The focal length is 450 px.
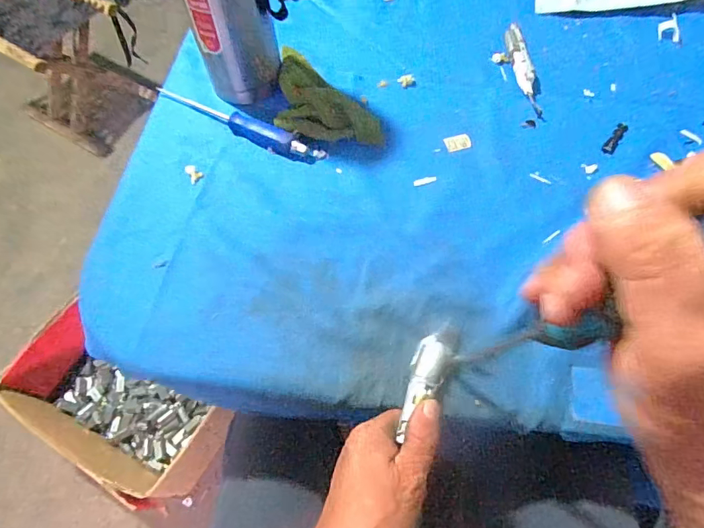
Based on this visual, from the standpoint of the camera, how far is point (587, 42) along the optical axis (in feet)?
1.729

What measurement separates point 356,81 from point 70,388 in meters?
0.885

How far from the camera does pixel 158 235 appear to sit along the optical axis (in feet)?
1.395

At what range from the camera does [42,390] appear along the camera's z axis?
90.4cm

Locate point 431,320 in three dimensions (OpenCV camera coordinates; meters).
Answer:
(0.065, 0.046, 0.372)

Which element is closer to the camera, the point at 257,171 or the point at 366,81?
the point at 257,171

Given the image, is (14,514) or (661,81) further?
(14,514)

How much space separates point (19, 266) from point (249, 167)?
3.636 ft

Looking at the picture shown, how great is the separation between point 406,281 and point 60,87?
1.330 m

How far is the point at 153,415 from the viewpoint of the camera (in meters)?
0.934

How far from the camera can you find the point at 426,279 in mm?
395

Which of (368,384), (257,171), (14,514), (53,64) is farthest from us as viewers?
(53,64)

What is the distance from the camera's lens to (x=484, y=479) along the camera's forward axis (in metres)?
0.418

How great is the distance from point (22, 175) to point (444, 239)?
1.450 meters

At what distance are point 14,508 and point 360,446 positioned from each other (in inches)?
39.05

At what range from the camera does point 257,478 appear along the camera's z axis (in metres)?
0.447

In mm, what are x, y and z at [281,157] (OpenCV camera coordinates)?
(-72, -109, 461)

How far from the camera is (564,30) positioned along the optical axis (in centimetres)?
54.1

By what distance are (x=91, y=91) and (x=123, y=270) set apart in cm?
114.6

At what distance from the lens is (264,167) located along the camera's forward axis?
45.7 centimetres

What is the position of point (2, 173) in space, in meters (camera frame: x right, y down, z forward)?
(-1.026, -0.265, 1.330)

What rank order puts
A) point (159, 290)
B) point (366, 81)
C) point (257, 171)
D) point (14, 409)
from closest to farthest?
point (159, 290), point (257, 171), point (366, 81), point (14, 409)

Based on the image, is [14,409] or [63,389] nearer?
[14,409]
